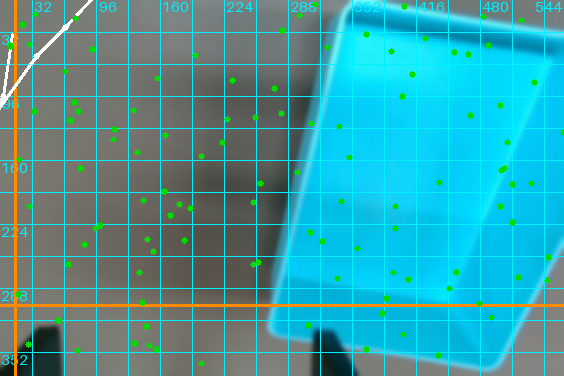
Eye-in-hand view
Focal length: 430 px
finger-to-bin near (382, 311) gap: 38.8 centimeters
